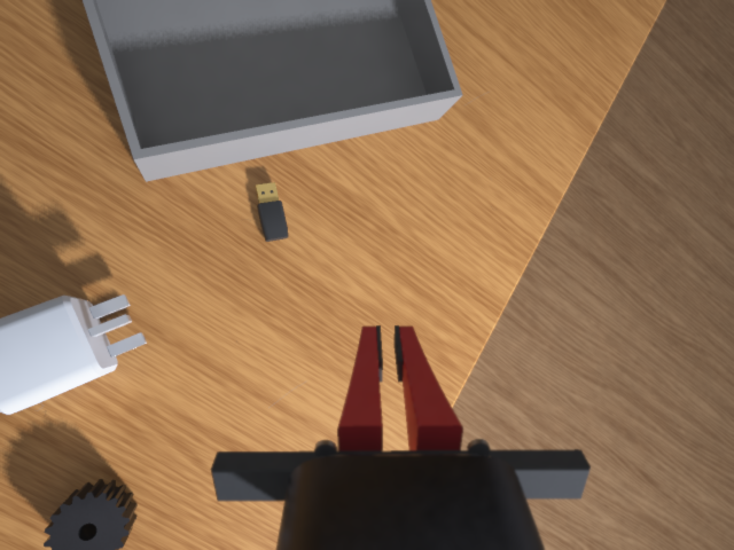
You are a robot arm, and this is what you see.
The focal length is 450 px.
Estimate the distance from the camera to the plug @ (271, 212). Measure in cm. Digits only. 27.0
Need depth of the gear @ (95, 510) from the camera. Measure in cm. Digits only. 21.5
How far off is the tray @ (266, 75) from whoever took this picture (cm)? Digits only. 28.4
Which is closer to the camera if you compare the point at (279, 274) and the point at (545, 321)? point at (279, 274)
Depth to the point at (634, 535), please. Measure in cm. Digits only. 135.4
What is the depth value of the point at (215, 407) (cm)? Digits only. 25.5
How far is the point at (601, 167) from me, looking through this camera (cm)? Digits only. 148.4
